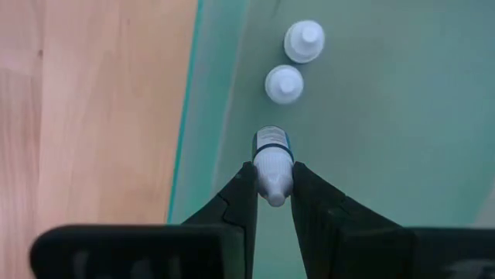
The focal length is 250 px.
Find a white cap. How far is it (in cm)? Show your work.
Location: (284, 84)
Edges: (284, 65), (284, 104)
Size in the image = 104 − 65 = 39 px
Actual size ≈ 2.1 cm
Depth = focal length × actual size / size in the image = 250 × 2.1 / 39 = 13.5 cm
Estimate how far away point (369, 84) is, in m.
0.143
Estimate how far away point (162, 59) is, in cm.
14.9
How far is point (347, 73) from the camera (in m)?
0.143
